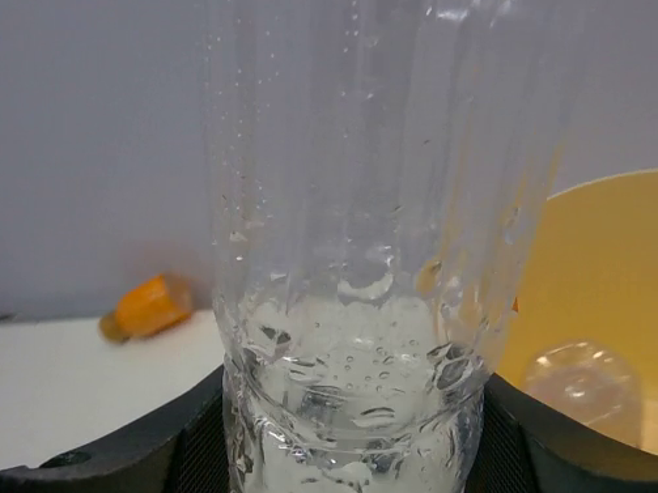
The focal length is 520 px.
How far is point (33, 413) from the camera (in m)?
0.660
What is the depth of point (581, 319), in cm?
37.4
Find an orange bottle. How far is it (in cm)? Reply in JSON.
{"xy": [160, 304], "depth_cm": 65.3}
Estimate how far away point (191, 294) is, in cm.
70.8
